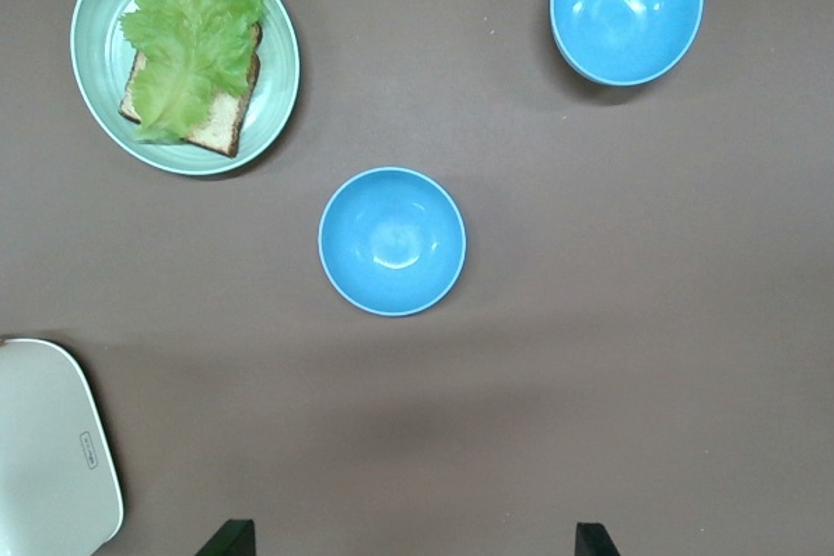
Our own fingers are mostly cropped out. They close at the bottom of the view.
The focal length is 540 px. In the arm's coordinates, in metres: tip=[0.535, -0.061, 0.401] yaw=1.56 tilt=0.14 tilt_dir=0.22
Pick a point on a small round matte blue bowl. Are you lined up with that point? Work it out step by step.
Small round matte blue bowl: pixel (393, 235)
Where the gripper would land: (428, 301)
Offset right in the image ≈ -0.032 m
Offset up in the image ≈ 0.068 m
Image right, in the arm's axes = (cos(yaw), sin(yaw)) = (cos(1.56), sin(1.56)) = (0.011, 1.000)
Image up, in the arm's axes = (-sin(yaw), cos(yaw)) = (-1.000, 0.011)
Move = offset right · image right + offset up · image up = -0.032 · (0.011, 1.000) + 0.068 · (-1.000, 0.011) = (-0.068, -0.031) m
Target = tip + move = (0.535, -0.061) + (-0.068, -0.031) = (0.467, -0.092) m
Distance to move = √((-0.068)² + (-0.031)²) = 0.075 m
Lined up (within 0.02 m)? 0.075 ≥ 0.02, so no
